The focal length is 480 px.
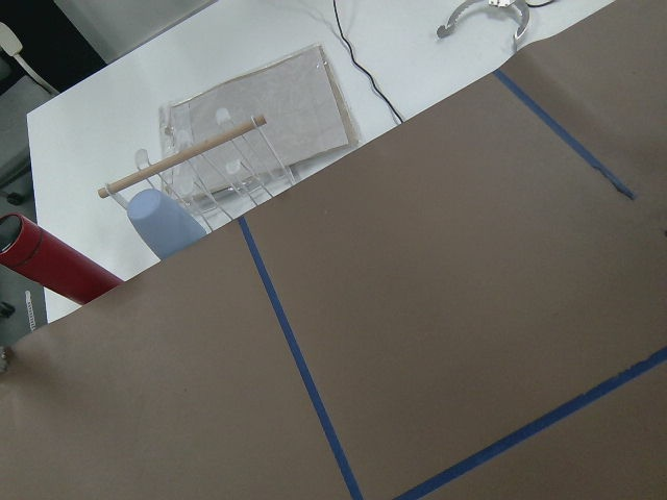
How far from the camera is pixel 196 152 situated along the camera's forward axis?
68.7cm

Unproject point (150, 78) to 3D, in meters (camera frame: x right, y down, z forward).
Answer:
(-0.399, -0.379, 1.054)

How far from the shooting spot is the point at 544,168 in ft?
1.874

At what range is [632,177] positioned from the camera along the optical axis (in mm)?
536

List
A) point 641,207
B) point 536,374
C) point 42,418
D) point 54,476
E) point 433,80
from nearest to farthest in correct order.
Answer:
point 536,374 < point 641,207 < point 54,476 < point 42,418 < point 433,80

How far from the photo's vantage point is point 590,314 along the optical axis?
482mm

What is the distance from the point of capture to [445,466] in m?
0.456

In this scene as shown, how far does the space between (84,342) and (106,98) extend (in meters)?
0.648

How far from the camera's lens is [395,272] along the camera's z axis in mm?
564

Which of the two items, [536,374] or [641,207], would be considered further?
[641,207]

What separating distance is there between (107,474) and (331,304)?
0.318m

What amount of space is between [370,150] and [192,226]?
27.2 cm

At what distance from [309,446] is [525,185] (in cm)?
38.0

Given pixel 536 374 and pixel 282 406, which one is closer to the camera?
pixel 536 374

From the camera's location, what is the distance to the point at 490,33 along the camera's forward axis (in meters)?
0.840

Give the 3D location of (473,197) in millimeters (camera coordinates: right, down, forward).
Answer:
(167, -66, 581)

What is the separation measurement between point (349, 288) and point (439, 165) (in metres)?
0.197

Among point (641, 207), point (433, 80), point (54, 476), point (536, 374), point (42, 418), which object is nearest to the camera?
point (536, 374)

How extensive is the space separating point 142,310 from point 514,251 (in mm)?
471

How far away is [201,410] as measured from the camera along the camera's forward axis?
1.809 feet

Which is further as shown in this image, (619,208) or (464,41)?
(464,41)

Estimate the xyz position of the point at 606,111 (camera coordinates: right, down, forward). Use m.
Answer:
(0.328, -0.170, 0.583)

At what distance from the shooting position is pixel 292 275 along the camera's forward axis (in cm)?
60.1
